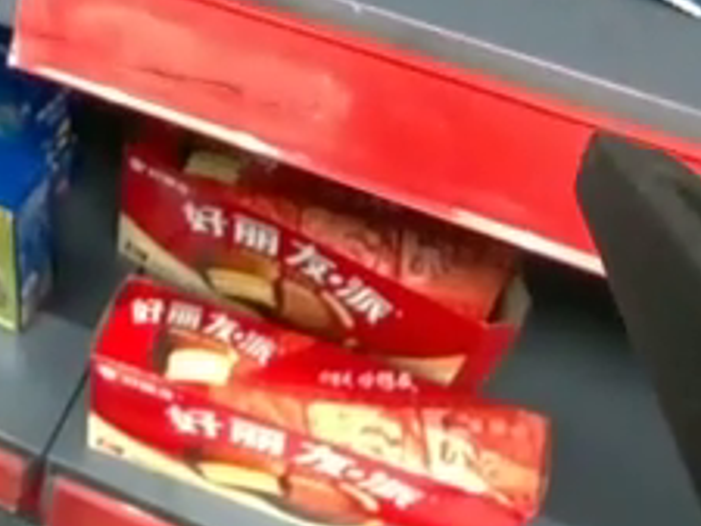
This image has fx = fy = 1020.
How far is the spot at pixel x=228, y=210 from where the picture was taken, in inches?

23.9 in.

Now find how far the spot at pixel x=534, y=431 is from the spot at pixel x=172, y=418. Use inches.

7.4 in.

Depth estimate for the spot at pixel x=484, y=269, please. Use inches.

23.7 in.

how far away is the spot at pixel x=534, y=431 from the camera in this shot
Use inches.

22.0 in.

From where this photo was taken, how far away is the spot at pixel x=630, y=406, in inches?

27.9 in.

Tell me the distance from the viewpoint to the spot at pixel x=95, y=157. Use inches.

27.7 in.

